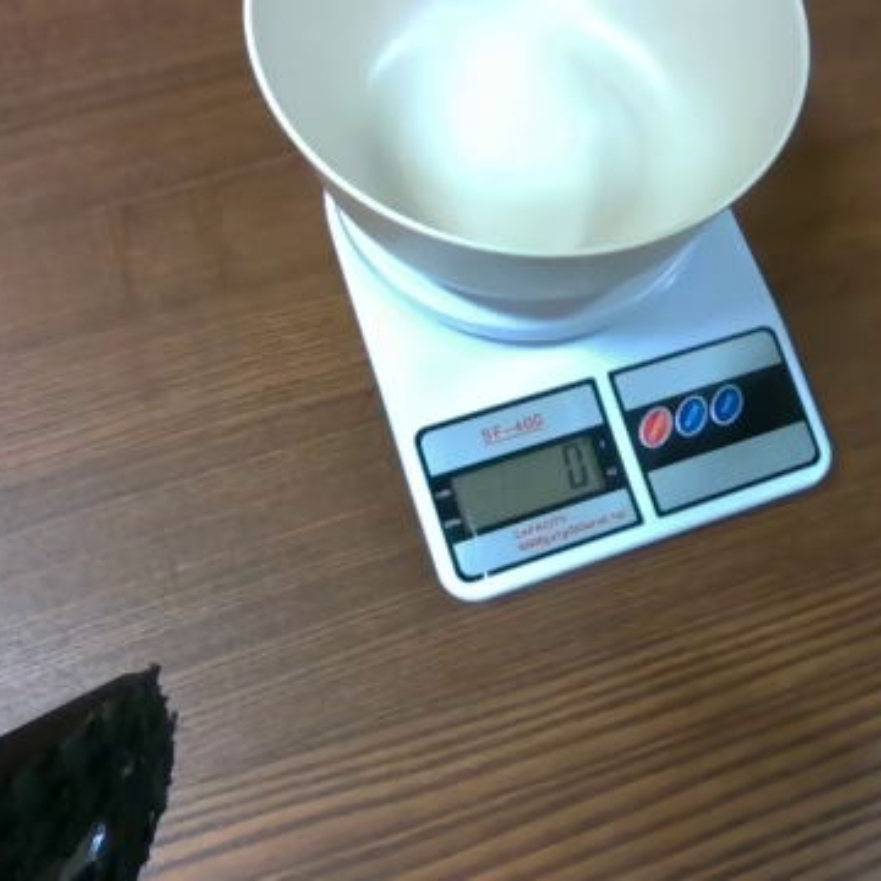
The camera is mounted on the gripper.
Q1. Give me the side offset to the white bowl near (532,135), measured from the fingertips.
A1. Left by 0.9 cm.

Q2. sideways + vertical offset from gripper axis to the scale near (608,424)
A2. Right by 1.9 cm; down by 4.8 cm.

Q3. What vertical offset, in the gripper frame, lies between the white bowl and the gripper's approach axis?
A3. Up by 4.5 cm.

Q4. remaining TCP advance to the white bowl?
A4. About 24.3 cm.

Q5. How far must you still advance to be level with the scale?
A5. About 18.9 cm.

